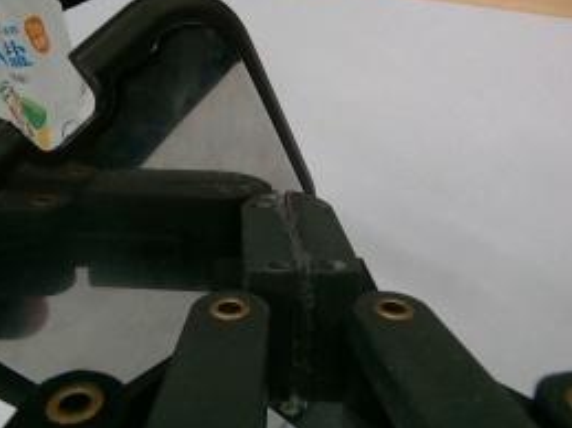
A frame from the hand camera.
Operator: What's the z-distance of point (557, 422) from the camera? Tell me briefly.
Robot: Looks like 57mm.
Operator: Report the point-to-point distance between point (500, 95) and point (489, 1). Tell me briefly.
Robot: Best guess: 127mm.
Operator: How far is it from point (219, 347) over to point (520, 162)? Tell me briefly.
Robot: Estimated: 214mm.
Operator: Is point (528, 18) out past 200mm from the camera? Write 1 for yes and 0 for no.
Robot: 1
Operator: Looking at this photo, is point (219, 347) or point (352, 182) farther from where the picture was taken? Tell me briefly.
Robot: Point (352, 182) is further.
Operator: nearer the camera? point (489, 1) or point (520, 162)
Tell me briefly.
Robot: Point (520, 162).
